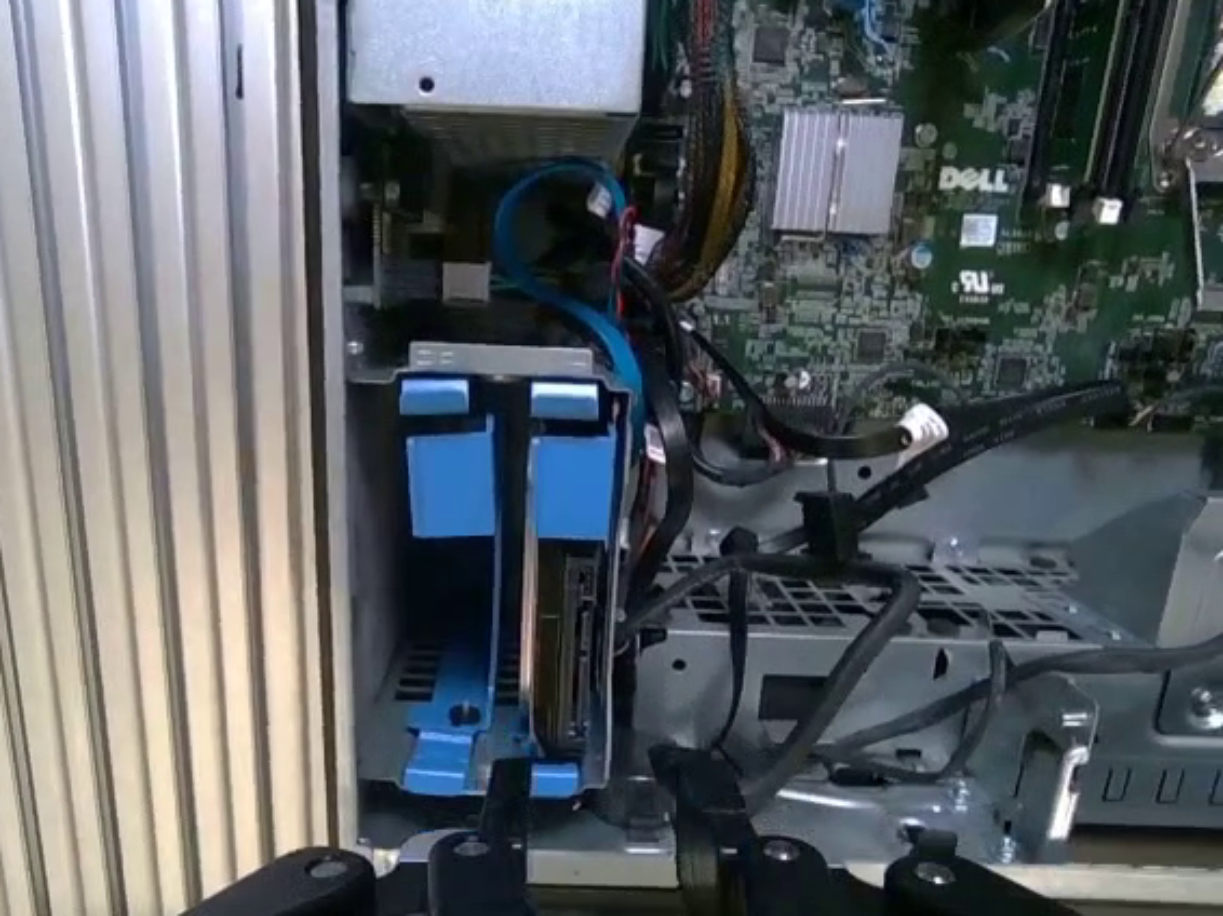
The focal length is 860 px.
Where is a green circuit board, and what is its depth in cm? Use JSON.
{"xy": [1010, 292], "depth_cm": 33.0}
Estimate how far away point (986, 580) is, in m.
0.347
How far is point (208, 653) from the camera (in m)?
0.393
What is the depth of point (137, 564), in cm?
38.1
